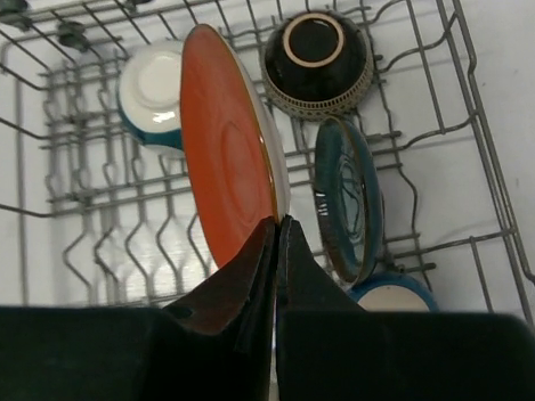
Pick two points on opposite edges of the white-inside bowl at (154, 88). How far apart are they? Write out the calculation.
Real size ≈ 9.4 cm
Edges: (149, 147), (150, 44)
Size in the image = √((150 − 149)² + (147 − 44)²) = 103 px
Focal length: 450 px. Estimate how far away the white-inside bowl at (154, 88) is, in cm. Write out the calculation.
Distance = focal length × real size / size in the image = 450 × 9.4 / 103 = 41.1 cm
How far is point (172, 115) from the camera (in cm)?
39.6
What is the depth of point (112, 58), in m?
0.484
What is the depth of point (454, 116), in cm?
44.7
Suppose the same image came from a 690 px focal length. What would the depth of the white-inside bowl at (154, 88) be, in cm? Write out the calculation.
Distance = focal length × real size / size in the image = 690 × 9.4 / 103 = 63.0 cm
